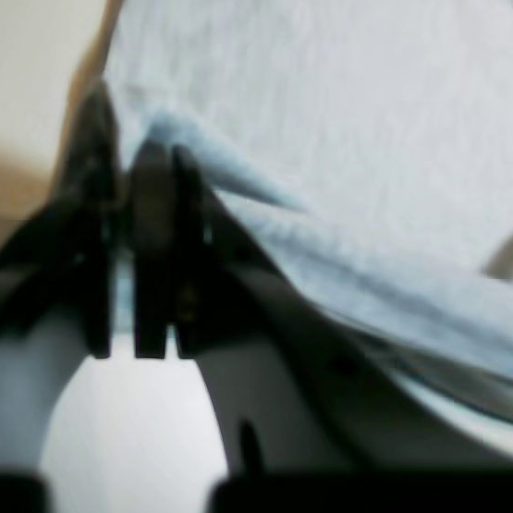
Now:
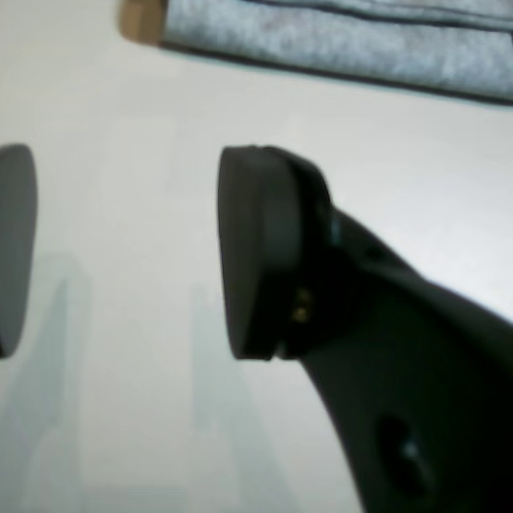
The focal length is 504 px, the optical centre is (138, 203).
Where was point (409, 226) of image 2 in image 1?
hidden
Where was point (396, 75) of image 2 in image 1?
hidden
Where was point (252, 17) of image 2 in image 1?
hidden
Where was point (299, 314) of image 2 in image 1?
on the gripper
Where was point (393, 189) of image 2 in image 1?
hidden
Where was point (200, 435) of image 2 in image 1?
out of view
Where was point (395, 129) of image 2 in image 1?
hidden
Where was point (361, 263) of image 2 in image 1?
on the gripper
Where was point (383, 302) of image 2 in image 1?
on the gripper
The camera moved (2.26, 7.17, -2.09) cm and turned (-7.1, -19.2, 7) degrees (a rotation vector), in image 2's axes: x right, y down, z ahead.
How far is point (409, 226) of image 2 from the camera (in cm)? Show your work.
Same point in image 1: hidden, so can't triangulate
Depth by eye: about 20.0 cm
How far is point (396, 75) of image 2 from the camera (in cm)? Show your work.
Same point in image 1: hidden, so can't triangulate
Depth by eye: about 20.4 cm
